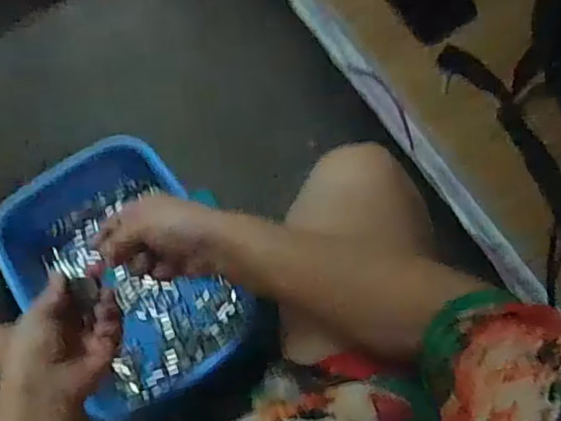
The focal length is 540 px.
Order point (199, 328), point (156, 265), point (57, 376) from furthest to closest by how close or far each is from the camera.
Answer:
point (199, 328) → point (156, 265) → point (57, 376)

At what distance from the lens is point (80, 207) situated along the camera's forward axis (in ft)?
2.233

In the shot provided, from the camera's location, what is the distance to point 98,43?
1180 mm

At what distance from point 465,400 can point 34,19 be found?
44.20 inches

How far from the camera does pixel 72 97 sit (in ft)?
3.933

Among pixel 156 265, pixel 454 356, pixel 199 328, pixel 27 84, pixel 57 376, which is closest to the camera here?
pixel 454 356

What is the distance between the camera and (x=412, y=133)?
58.3cm

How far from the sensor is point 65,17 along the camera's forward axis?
1139 mm

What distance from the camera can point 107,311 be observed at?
488 mm

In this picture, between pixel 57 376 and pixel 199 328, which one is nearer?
pixel 57 376

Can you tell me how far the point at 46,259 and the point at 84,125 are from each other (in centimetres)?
63.4

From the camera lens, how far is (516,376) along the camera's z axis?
0.983 feet

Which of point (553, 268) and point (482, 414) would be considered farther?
point (553, 268)

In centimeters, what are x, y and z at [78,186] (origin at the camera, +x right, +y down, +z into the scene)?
(-24.3, -2.8, 67.4)

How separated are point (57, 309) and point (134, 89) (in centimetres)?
89.5

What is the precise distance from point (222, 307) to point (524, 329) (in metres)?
0.373

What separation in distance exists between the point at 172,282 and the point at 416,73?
37.0cm

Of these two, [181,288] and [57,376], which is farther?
[181,288]

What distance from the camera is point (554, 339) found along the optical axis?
314mm

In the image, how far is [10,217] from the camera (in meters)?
0.632

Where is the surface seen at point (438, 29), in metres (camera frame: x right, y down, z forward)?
(0.181, -0.207, 0.620)

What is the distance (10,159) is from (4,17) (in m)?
0.288

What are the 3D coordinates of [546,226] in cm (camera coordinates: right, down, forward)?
(27.6, 1.6, 54.6)
